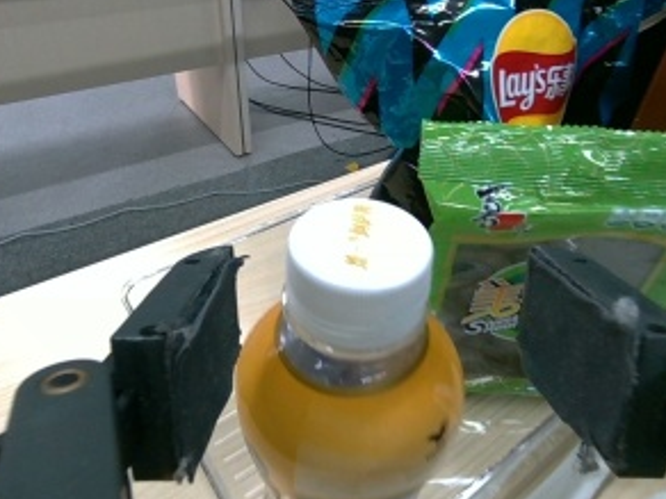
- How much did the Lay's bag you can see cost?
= Can't tell from the photo.
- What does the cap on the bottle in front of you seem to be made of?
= The cap seems to be made of plastic.
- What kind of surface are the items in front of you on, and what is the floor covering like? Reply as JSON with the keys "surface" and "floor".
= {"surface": "light wood-look tabletop", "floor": "grey carpet"}
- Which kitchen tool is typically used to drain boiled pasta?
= A colander.
- Could you check which is nearer to the camera, the green snack bag at (575, 213) or the point at (135, 418)?
= point at (135, 418)
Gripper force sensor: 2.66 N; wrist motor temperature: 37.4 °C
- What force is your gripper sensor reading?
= My gripper force sensor is reading 2.66 N.
